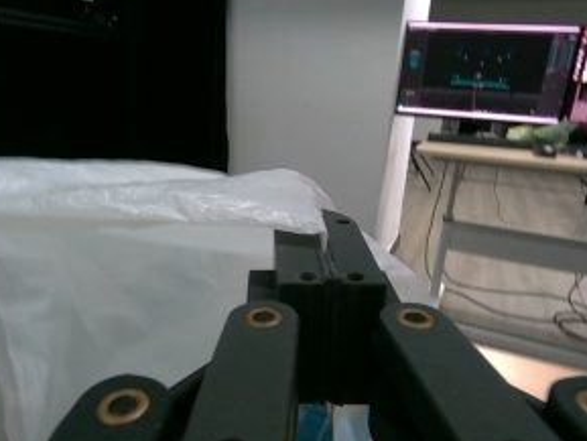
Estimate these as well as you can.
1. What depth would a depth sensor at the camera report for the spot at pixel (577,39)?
1.59 meters from the camera.
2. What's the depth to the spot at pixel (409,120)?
The depth is 2.19 meters.
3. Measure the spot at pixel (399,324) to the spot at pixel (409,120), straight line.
Looks like 2.24 meters.
